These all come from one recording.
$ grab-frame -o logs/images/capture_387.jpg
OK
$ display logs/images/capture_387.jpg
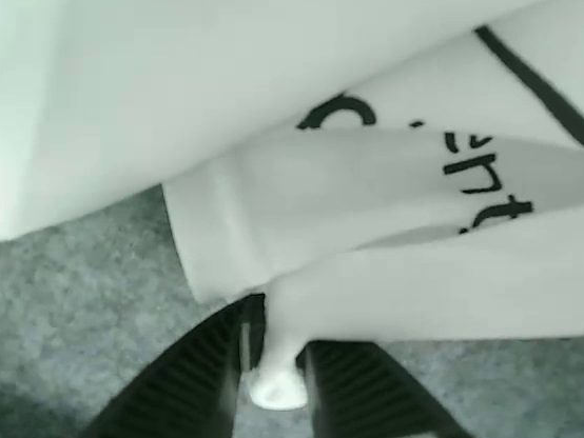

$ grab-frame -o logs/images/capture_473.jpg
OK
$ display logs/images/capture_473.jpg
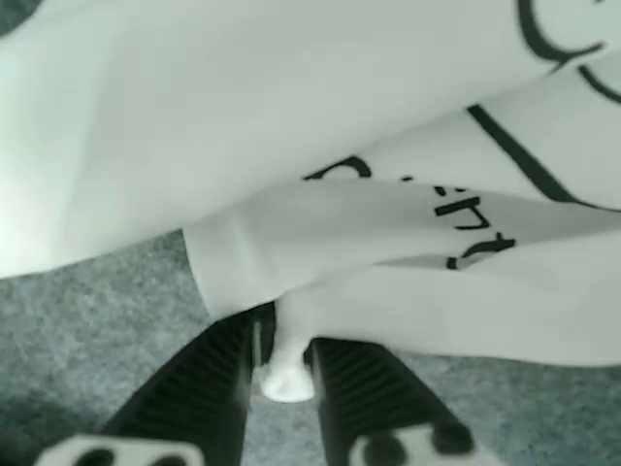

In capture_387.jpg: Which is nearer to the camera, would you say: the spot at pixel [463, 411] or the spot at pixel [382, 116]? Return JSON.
{"value": "spot at pixel [382, 116]"}

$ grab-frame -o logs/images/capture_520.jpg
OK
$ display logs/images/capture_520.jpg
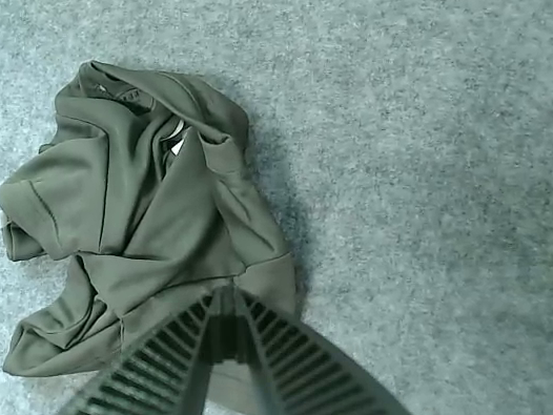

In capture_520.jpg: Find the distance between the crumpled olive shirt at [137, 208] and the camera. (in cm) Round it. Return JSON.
{"value_cm": 29}

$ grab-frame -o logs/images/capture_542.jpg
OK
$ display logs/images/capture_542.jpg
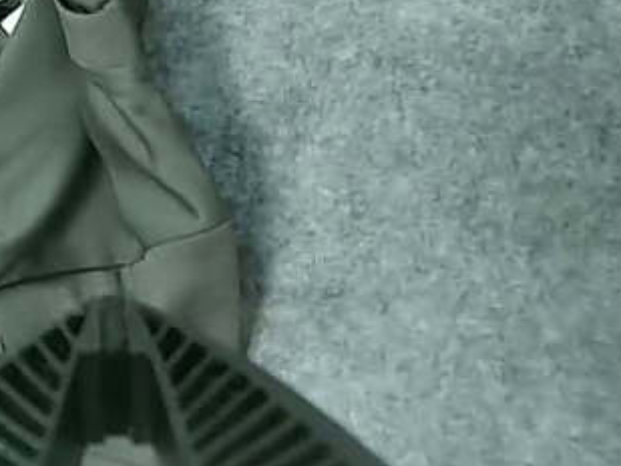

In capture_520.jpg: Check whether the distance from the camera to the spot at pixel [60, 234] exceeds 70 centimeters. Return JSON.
{"value": false}

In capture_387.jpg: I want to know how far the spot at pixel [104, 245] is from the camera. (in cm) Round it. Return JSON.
{"value_cm": 12}

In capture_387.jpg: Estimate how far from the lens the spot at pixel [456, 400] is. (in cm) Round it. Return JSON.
{"value_cm": 15}

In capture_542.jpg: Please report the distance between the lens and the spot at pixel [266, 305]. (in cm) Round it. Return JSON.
{"value_cm": 30}

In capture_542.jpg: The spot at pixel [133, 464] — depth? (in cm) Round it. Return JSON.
{"value_cm": 29}

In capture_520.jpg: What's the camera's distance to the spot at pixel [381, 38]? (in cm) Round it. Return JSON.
{"value_cm": 32}

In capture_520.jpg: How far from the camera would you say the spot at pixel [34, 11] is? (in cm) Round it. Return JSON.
{"value_cm": 37}

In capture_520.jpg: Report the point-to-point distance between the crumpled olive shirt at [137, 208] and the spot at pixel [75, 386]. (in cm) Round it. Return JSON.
{"value_cm": 13}

